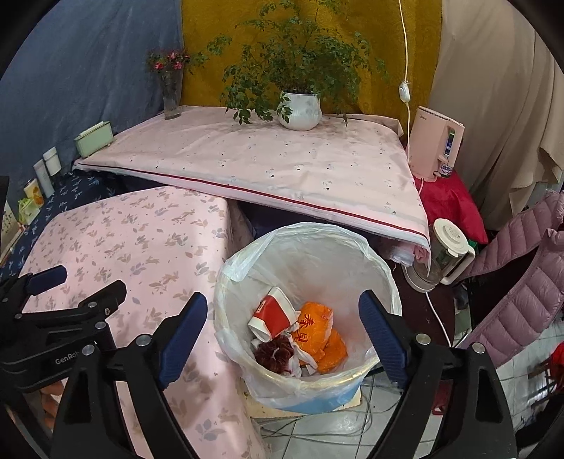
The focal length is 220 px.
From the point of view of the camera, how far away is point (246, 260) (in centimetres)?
31.5

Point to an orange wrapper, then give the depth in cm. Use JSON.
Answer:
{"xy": [317, 325], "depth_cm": 39.9}

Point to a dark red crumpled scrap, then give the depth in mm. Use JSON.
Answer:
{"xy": [275, 353], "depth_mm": 358}

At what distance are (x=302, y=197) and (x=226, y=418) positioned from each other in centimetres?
36.8

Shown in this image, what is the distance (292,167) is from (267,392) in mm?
446

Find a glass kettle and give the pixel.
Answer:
(441,254)

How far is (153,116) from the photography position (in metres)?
1.013

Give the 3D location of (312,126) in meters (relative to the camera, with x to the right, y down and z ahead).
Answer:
(0.103, -0.389, 0.697)

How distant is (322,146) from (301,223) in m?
0.357

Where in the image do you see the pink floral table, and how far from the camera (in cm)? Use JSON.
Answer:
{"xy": [148, 240], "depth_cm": 35.6}

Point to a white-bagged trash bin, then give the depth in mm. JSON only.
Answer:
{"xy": [317, 247], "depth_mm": 375}

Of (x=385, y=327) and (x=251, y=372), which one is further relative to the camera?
(x=251, y=372)

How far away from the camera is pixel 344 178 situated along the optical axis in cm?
46.6

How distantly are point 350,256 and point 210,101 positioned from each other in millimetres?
1167

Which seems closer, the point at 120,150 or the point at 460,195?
the point at 460,195

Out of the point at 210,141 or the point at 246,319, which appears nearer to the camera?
the point at 246,319

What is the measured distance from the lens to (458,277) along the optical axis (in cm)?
56.3

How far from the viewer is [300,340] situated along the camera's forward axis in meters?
0.390

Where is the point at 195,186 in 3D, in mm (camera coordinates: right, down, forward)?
(-200, -116, 462)

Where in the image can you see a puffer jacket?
[522,282]

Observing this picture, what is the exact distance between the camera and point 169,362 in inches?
2.51

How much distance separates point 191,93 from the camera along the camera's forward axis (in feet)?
3.238

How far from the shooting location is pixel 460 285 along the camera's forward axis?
2.542ft
